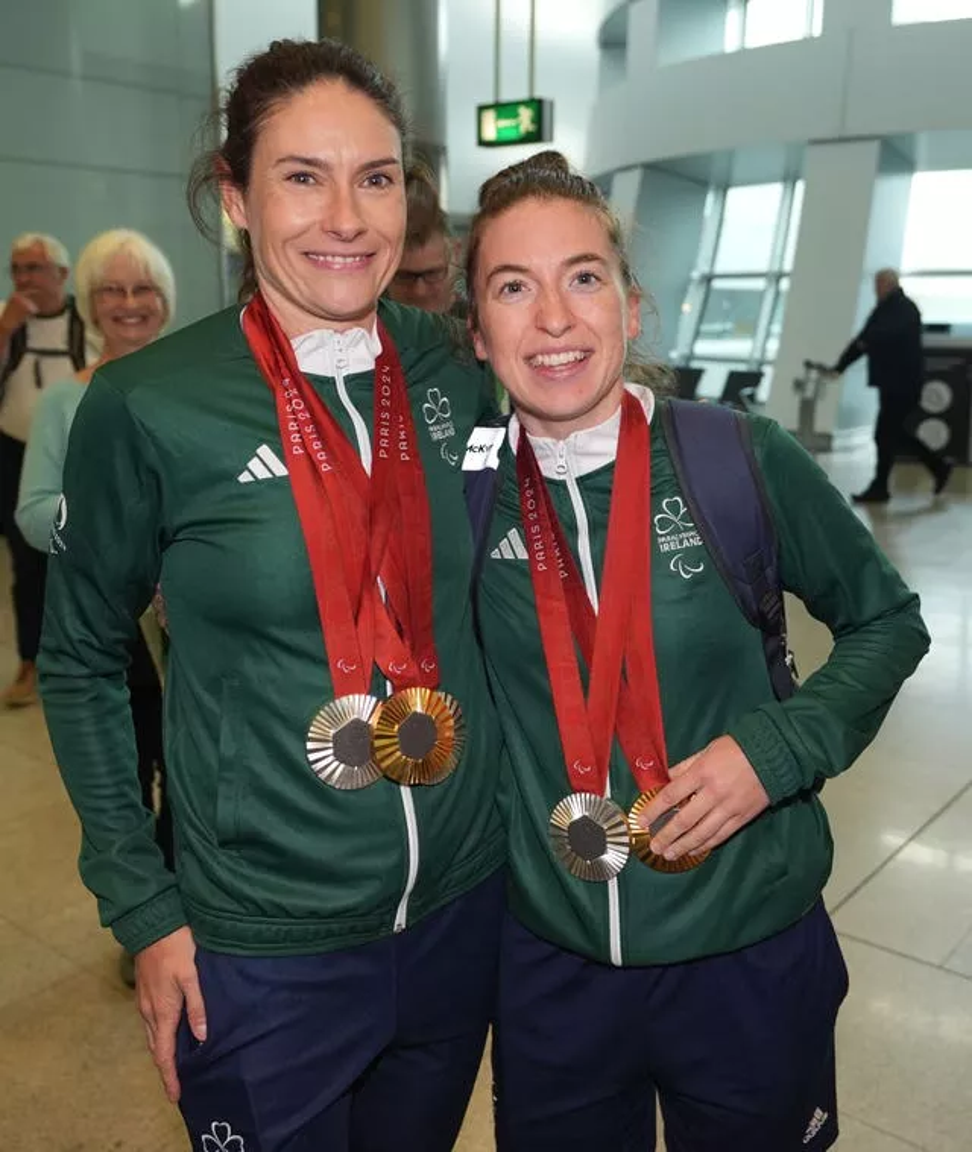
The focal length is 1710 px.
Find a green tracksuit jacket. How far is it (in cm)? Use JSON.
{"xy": [249, 654], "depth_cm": 162.0}
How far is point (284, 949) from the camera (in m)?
1.630
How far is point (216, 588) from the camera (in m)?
1.610
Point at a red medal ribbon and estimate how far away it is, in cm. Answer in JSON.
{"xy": [359, 518], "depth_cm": 166.5}
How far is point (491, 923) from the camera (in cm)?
178.3
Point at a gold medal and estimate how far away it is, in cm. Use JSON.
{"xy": [419, 736], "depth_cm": 163.3}
